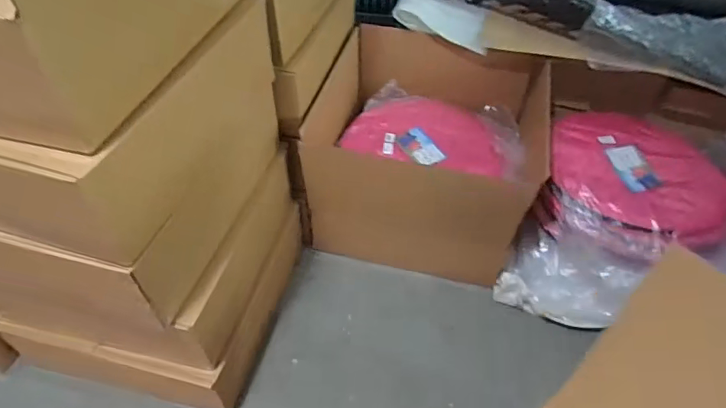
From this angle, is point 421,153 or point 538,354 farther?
point 421,153

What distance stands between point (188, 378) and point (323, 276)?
0.53 meters

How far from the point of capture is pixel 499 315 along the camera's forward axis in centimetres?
154.9

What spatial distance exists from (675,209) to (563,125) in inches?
15.78

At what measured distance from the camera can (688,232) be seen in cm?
133.3

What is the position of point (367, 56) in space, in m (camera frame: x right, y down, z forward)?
(0.016, -0.547, 1.799)

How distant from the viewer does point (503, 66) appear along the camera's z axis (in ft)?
5.68

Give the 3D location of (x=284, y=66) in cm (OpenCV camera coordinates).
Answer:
(-20.9, -36.6, 129.7)

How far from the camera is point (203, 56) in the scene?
3.149 feet

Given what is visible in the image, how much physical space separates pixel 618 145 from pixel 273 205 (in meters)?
1.08

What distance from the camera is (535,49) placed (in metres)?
1.58

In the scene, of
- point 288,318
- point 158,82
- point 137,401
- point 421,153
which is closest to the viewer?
point 158,82

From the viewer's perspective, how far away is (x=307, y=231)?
161.3 centimetres

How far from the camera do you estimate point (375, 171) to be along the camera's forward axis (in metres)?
1.56

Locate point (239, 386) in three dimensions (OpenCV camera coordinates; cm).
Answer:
(-33.8, 50.1, 133.2)

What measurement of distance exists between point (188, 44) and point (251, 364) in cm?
89.8

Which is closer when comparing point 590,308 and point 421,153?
point 590,308

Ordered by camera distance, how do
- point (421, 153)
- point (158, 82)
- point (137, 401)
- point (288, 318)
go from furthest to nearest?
1. point (421, 153)
2. point (288, 318)
3. point (137, 401)
4. point (158, 82)

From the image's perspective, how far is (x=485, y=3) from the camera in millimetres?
1705

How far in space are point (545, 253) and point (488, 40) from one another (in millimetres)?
736

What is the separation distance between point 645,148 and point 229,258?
4.233ft

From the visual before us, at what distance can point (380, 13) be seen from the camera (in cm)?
174.4
